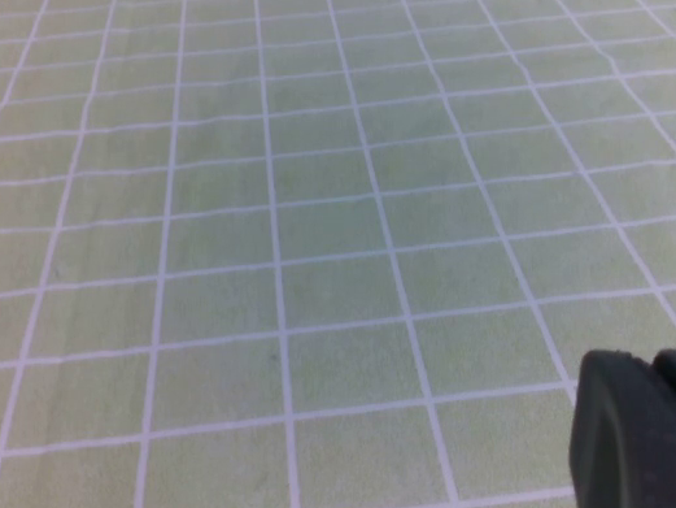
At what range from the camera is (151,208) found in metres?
0.403

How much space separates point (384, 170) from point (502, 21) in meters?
0.183

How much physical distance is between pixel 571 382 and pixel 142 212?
0.224 meters

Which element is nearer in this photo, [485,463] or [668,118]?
[485,463]

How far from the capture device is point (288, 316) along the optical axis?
1.122 ft

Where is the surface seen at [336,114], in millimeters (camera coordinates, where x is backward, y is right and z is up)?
(-460, -1, 82)

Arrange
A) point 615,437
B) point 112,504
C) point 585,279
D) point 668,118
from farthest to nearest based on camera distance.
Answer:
point 668,118 > point 585,279 > point 112,504 > point 615,437

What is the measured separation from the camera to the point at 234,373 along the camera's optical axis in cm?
32.0

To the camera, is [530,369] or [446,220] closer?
[530,369]

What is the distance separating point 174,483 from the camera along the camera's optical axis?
28.4cm

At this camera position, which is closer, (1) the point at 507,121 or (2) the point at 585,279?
(2) the point at 585,279

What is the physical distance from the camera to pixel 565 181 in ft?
1.308

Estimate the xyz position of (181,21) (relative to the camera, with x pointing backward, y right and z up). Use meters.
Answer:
(-0.565, -0.113, 0.168)

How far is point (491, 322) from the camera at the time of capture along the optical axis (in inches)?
13.13

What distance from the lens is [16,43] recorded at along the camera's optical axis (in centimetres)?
55.3

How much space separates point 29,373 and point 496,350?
192 millimetres

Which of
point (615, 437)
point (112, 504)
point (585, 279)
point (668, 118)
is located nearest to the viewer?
point (615, 437)

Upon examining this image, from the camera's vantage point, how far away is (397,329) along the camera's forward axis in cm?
33.3

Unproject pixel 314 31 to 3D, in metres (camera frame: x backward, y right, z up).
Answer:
(-0.540, -0.016, 0.153)

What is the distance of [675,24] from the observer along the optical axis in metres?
0.511

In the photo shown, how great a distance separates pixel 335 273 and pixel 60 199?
15.7 centimetres

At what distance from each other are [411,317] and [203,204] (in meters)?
0.131

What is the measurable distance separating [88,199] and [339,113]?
5.92 inches
